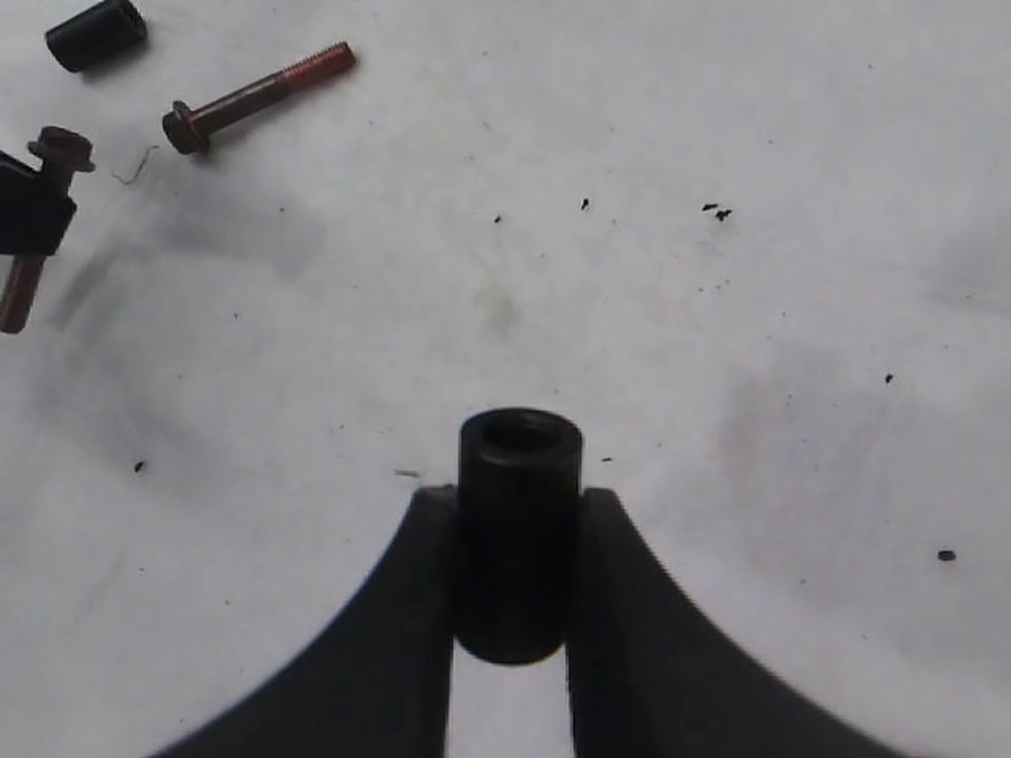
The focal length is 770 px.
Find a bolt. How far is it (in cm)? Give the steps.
Position in the image: (187, 127)
Endpoints: (166, 135), (347, 70)
Size in the image = √((347 - 166)² + (135 - 70)²) = 192 px
True size ≈ 6.8 cm
Distance from the camera = focal length · true size / size in the image = 770 · 6.8 / 192 = 27.3 cm
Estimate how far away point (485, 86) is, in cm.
26.8
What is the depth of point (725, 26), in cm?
25.6
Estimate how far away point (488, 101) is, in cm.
26.7
